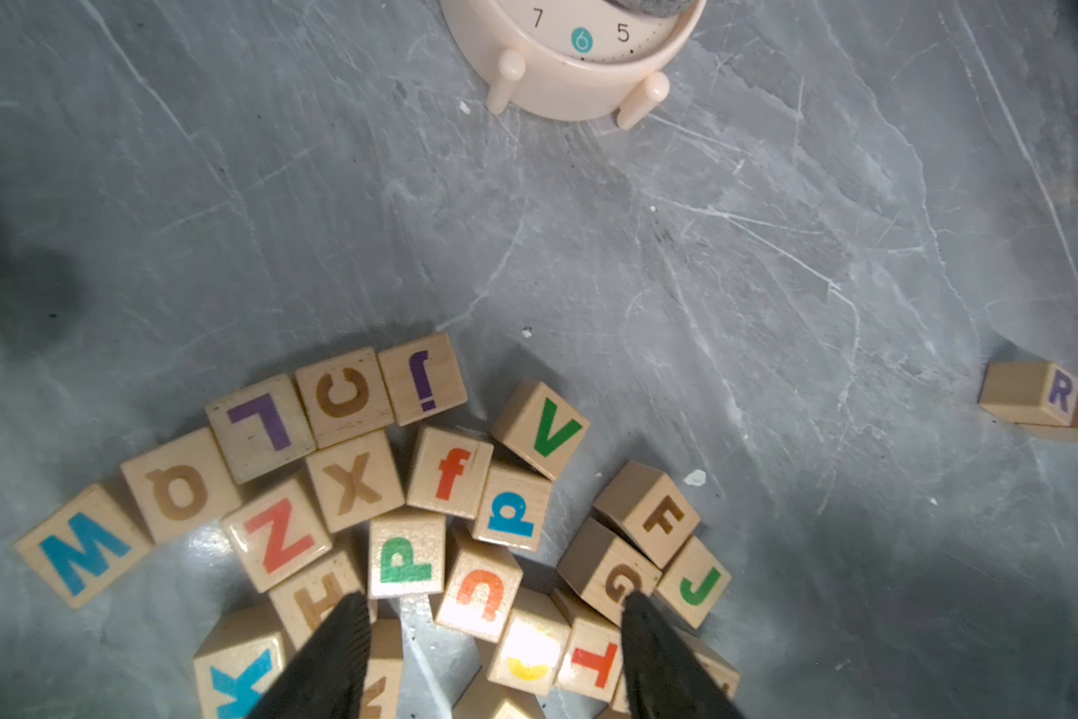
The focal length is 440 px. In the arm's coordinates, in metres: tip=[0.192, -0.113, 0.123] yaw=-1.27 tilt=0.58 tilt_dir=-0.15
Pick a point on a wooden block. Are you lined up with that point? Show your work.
Wooden block: pixel (543, 428)
Where the gripper would land: (445, 511)
Offset right in the picture ≈ 0.041 m
Offset up in the picture ≈ 0.029 m
Picture right, in the arm's axes = (cos(yaw), sin(yaw)) = (cos(-1.27), sin(-1.27)) = (0.296, -0.955)
Picture up, in the arm's axes = (-sin(yaw), cos(yaw)) = (0.955, 0.296)
Move = offset right × picture right + offset up × picture up = 0.041 × (0.296, -0.955) + 0.029 × (0.955, 0.296) = (0.040, -0.031) m
New position = tip + move = (0.192, -0.113) + (0.040, -0.031) = (0.232, -0.144) m
Length of the move = √(0.040² + (-0.031)²) = 0.051 m
Lined up (within 0.02 m)? 0.051 ≥ 0.02, so no
